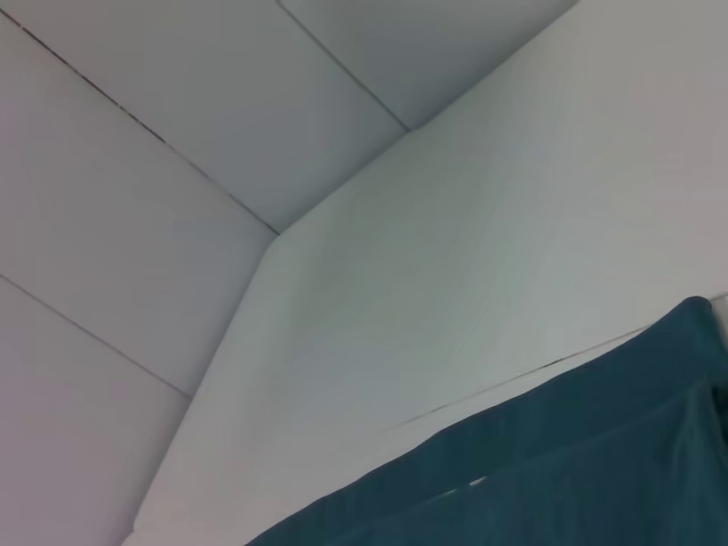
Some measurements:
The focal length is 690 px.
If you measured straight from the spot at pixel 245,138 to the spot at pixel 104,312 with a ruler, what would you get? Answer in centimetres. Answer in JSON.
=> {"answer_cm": 36.3}
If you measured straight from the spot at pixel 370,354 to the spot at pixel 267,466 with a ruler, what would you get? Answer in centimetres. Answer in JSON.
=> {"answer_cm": 16.2}
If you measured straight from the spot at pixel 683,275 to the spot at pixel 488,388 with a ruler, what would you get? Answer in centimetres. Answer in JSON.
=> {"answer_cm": 15.8}
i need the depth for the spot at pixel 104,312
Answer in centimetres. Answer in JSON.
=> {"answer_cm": 104.9}
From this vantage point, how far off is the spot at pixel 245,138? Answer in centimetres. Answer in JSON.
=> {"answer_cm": 116.1}
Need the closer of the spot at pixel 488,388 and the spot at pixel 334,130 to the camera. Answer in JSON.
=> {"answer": "spot at pixel 488,388"}
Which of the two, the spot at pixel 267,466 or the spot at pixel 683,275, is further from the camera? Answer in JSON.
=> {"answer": "spot at pixel 267,466"}
